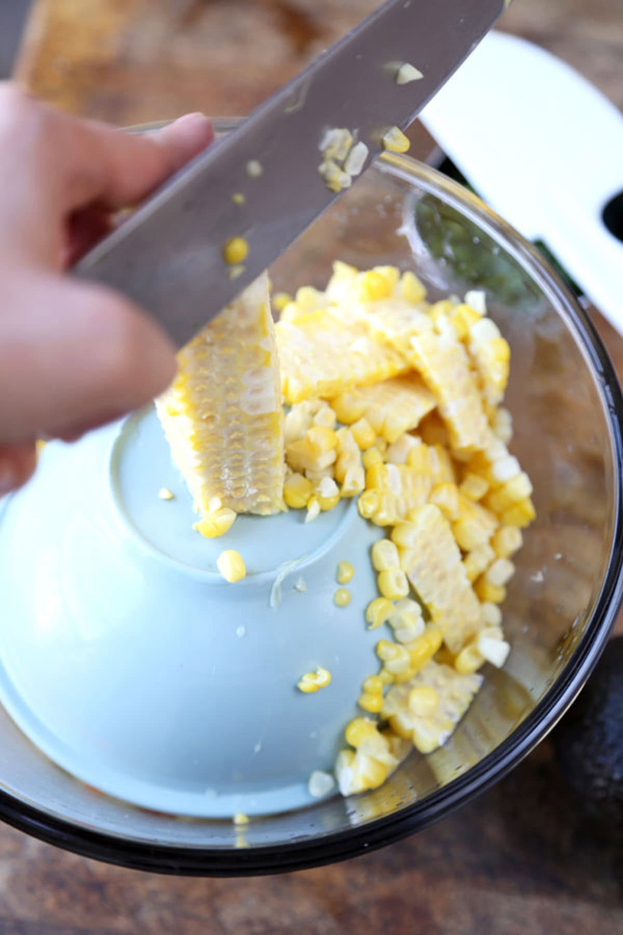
Tell me the distance between the camera and the corn on the cob at (229,410). A rough figure will do. 41 centimeters, roughly.
Edge to edge, how wide is the corn on the cob at (229,410)? A rough figure will do. I'd put it at 4 centimeters.
